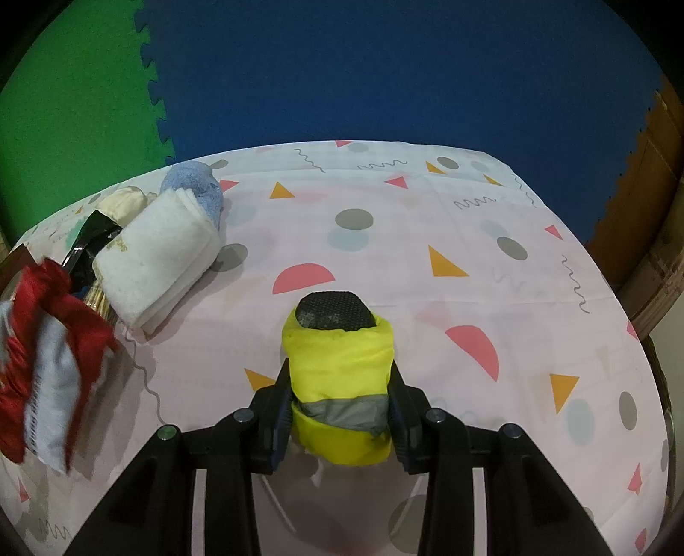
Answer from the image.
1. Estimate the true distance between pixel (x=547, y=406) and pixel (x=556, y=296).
About 9.8 cm
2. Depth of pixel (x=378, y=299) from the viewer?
About 15.5 cm
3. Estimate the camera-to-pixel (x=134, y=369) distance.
About 12.1 cm
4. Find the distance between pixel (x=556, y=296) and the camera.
About 15.6 cm
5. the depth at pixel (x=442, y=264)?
About 17.5 cm
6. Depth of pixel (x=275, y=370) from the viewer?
About 12.7 cm
